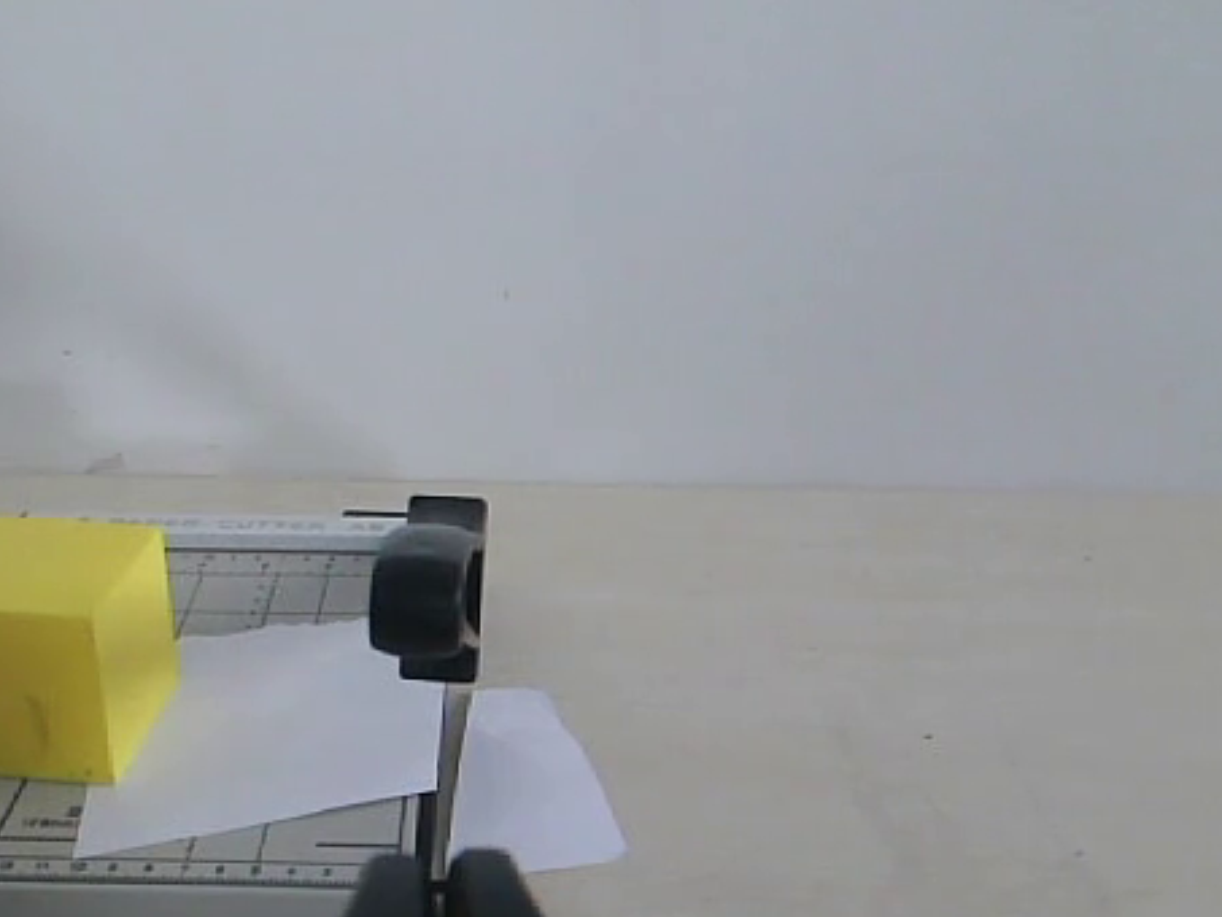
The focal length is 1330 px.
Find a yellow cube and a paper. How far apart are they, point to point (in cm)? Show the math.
Yellow cube: pixel (41, 632), depth ≈ 38.7 cm
Paper: pixel (292, 721), depth ≈ 44.1 cm
Difference across the image ≈ 7.4 cm
Depth difference = 44.1 - 38.7 = 5.4 cm
Distance = √(difference across the image² + depth difference²) = √(7.4² + 5.4²) = 9.2 cm
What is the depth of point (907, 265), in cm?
62.4
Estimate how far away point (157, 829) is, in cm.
39.4
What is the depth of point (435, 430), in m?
0.69
